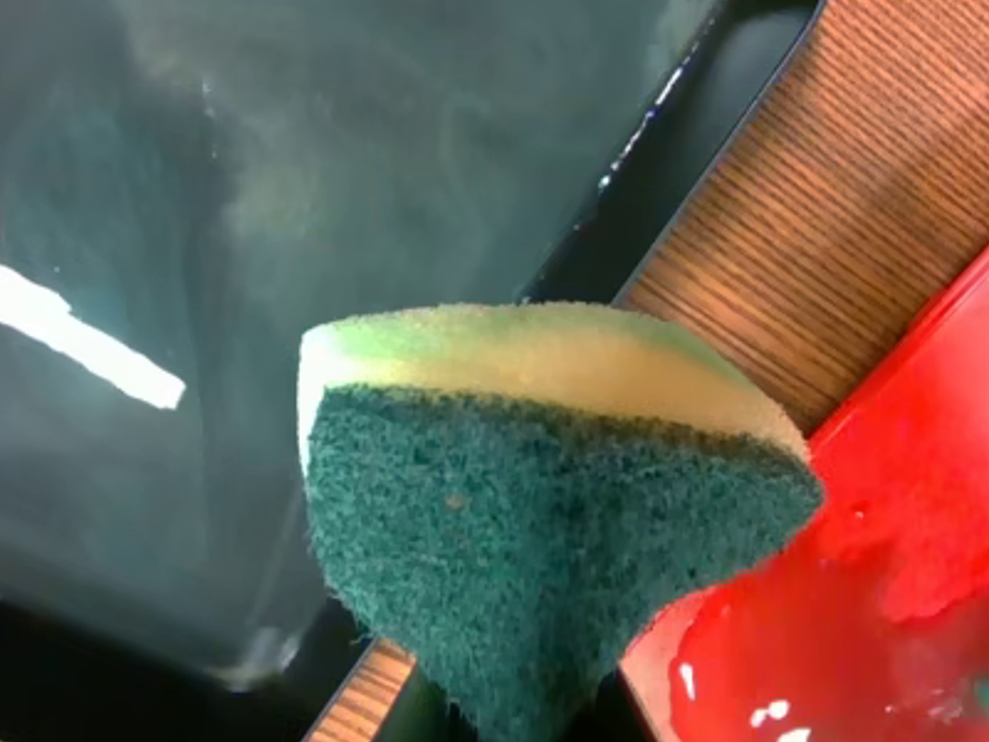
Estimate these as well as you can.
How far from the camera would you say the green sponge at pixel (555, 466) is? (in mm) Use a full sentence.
From the lens, the green sponge at pixel (555, 466) is about 65 millimeters away.
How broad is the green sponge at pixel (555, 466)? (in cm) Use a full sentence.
The width of the green sponge at pixel (555, 466) is 3.9 centimeters.
